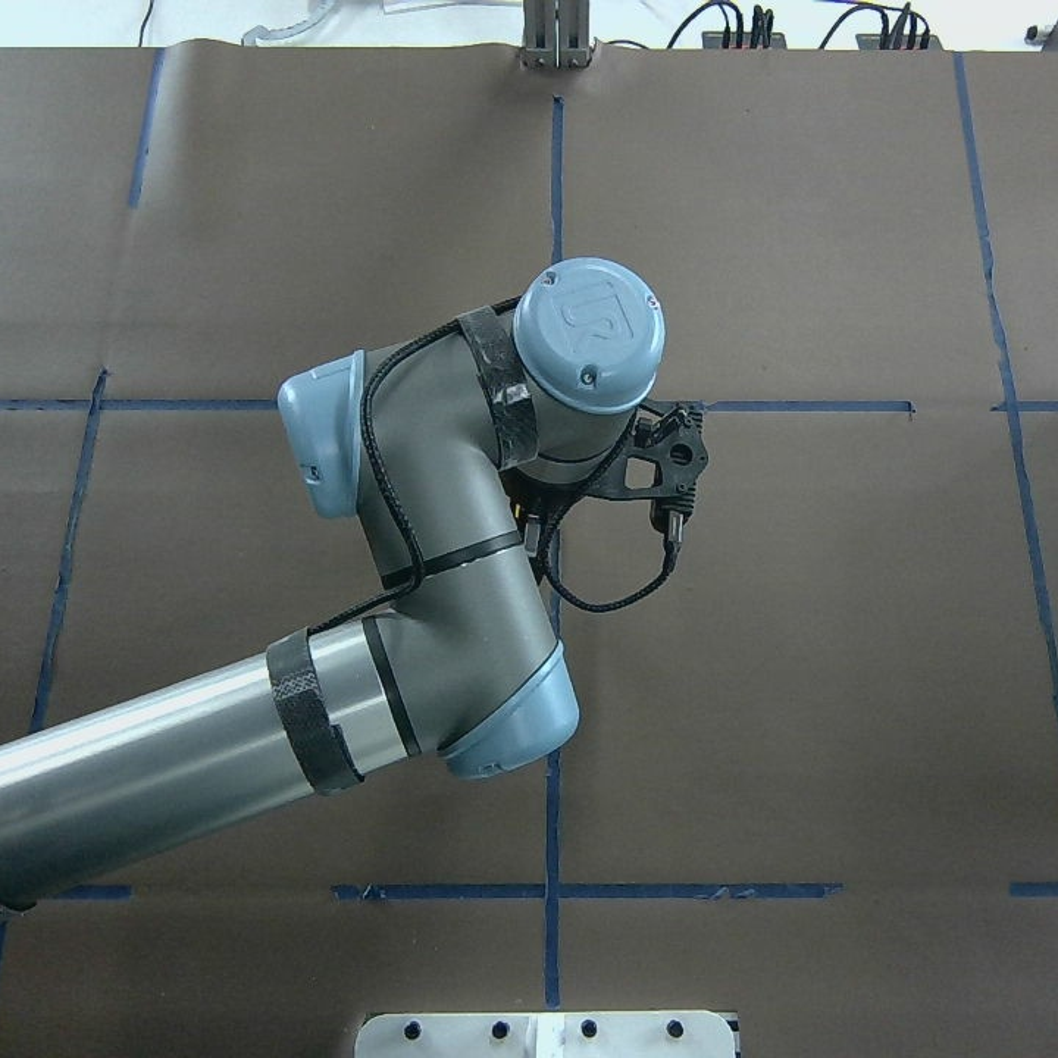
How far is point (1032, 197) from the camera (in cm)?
97.9
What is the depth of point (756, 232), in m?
0.97
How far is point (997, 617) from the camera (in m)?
0.83
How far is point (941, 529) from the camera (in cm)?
86.3
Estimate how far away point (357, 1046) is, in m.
0.71
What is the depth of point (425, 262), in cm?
94.7
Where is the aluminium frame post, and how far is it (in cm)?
(556, 34), 99.2 cm
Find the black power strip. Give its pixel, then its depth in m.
(710, 27), 1.184 m
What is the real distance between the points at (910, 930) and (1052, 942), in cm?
10.4
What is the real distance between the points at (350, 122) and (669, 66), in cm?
32.3
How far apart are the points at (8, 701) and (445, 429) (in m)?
0.52
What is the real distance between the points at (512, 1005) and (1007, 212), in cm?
82.3
